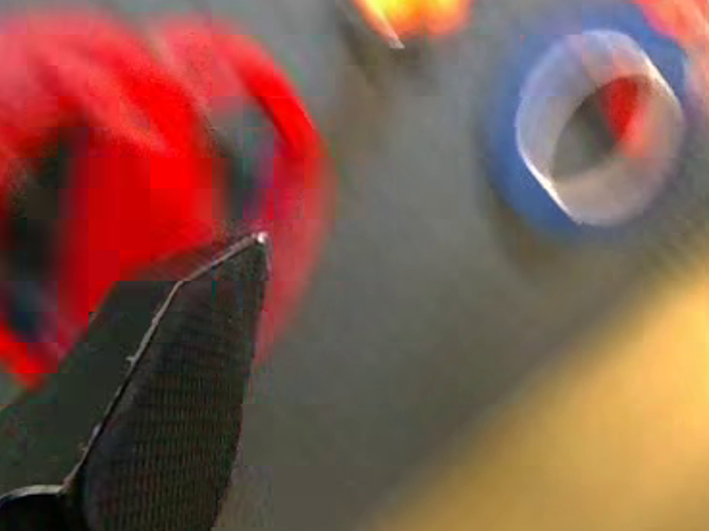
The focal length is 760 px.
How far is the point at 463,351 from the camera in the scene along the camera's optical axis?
412 millimetres

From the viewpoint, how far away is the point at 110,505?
0.07 metres

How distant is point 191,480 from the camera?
82mm

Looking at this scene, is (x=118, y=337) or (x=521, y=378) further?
(x=521, y=378)

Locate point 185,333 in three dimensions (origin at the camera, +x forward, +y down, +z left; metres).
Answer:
(0.081, 0.007, 0.017)

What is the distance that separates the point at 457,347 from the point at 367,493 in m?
0.09

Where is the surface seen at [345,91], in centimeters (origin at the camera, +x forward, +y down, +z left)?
(28.1, -6.5, 0.3)

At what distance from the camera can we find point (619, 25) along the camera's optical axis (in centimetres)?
35.1

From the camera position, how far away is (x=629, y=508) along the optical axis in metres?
0.39

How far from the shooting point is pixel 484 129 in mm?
346

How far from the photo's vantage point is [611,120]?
38.8cm

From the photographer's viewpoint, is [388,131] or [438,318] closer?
[388,131]

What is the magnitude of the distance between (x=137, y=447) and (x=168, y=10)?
0.607 ft

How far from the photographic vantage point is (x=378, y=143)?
0.30 m

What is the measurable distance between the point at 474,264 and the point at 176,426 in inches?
12.54

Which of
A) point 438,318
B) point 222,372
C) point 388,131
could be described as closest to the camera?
point 222,372

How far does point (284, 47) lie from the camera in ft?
0.84

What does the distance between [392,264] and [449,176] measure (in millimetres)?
49

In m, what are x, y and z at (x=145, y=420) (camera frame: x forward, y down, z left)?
(0.072, 0.014, 0.018)

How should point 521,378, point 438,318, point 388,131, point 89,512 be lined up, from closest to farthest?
point 89,512, point 388,131, point 438,318, point 521,378

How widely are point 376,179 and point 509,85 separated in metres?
0.08

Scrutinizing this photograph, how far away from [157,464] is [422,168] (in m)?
0.27

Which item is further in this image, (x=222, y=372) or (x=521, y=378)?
(x=521, y=378)
